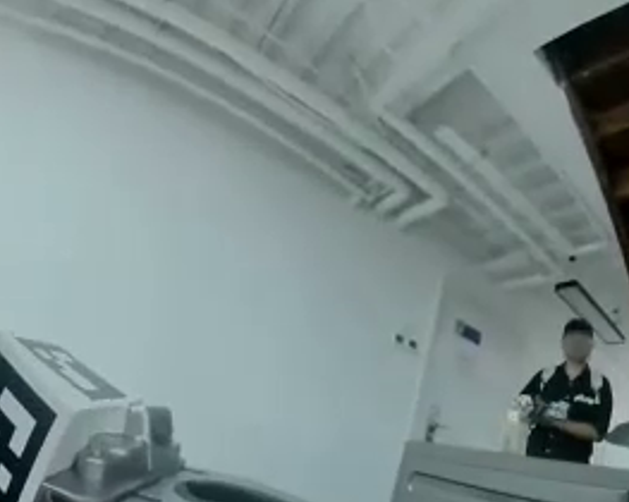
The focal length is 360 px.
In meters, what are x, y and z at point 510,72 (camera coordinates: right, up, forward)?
(0.754, 0.818, 1.424)

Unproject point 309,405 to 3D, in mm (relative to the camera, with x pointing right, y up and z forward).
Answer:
(-63, -830, 1931)

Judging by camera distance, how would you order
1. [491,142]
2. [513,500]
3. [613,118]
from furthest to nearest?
[491,142]
[613,118]
[513,500]

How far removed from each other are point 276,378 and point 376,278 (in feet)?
2.927

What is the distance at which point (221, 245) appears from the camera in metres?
2.060

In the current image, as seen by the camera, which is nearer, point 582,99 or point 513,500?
point 513,500

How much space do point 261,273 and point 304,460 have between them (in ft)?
3.421

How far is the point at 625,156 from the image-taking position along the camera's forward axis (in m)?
1.290

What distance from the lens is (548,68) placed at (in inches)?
52.43

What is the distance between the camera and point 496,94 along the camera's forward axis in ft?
5.057

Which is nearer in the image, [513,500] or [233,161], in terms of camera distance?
[513,500]

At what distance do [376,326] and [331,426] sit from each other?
0.682 m

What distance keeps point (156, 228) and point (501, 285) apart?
96.72 inches

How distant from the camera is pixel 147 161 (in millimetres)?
2055

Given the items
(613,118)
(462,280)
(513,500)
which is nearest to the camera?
(513,500)

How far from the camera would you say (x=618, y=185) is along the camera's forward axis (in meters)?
1.319

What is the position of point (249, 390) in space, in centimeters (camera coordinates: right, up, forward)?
(-36.3, -69.3, 185.7)

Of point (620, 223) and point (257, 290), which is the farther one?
point (257, 290)

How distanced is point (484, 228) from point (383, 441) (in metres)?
1.701

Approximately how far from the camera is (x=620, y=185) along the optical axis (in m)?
1.308

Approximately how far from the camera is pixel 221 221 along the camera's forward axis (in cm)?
210.0

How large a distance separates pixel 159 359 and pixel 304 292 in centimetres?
83.9

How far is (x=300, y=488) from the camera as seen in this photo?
5.745ft
